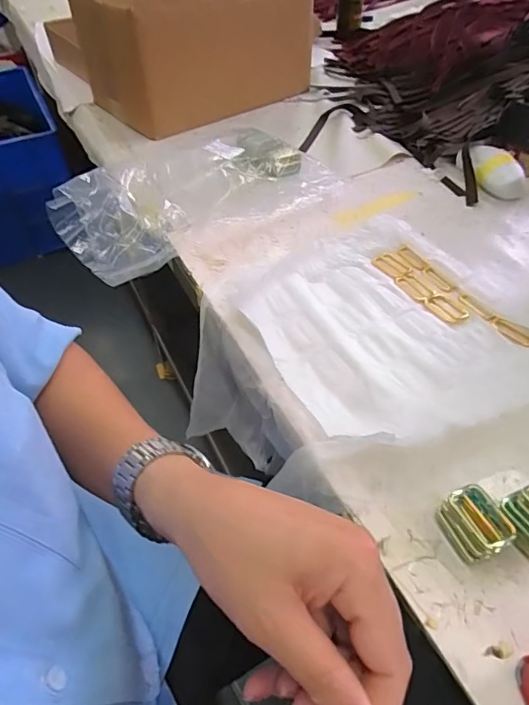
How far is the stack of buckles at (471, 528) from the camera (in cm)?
34.1
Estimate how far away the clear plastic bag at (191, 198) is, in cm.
64.9
